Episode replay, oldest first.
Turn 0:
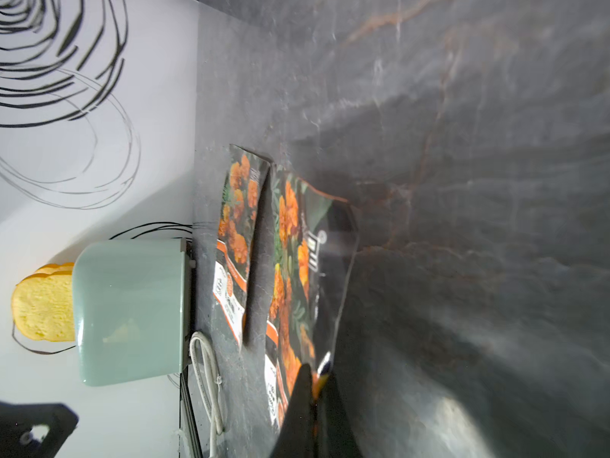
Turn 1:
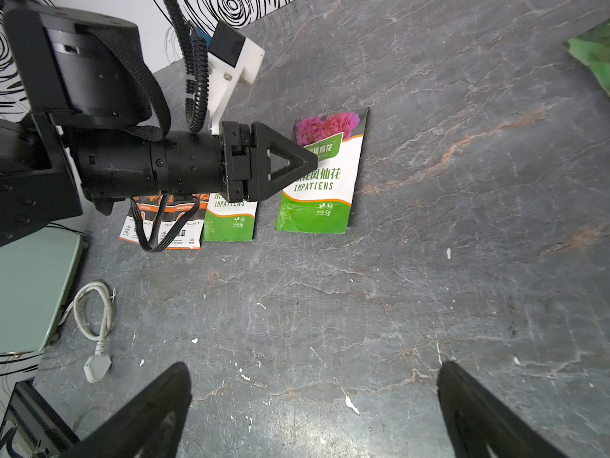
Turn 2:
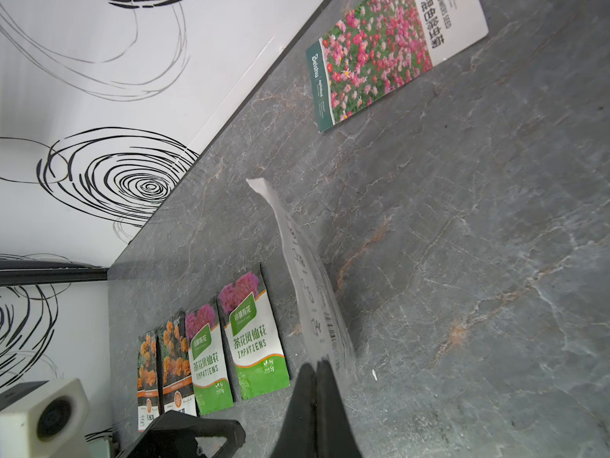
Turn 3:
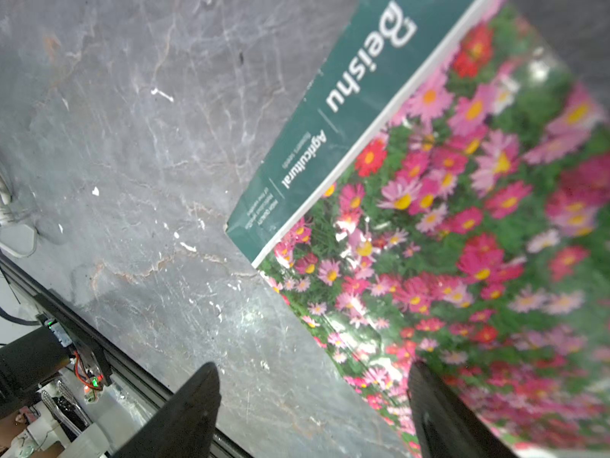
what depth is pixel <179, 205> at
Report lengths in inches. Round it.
Approx. 6 in.
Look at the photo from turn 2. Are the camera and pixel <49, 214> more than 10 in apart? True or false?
True.
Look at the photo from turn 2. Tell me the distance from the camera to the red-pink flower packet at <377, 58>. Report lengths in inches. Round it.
Approx. 10 in.
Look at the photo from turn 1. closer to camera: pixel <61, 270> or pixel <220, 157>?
Pixel <220, 157>.
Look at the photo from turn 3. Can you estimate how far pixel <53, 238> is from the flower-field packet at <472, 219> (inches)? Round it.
Approx. 15 in.
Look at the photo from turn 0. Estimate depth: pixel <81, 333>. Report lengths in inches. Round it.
Approx. 16 in.
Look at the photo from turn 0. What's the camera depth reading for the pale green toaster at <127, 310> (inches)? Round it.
Approx. 16 in.
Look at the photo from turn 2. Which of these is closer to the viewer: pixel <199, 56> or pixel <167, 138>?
Pixel <199, 56>.
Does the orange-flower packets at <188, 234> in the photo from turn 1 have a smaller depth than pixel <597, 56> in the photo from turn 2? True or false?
False.
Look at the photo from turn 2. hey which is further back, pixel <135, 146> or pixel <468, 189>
Pixel <135, 146>.
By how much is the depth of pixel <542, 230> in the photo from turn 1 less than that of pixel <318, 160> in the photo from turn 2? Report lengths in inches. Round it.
5 in.
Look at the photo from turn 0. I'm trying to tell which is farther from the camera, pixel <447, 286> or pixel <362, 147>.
Pixel <362, 147>.
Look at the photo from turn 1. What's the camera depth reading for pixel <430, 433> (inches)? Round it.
Approx. 8 in.
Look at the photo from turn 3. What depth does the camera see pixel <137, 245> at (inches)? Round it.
Approx. 7 in.
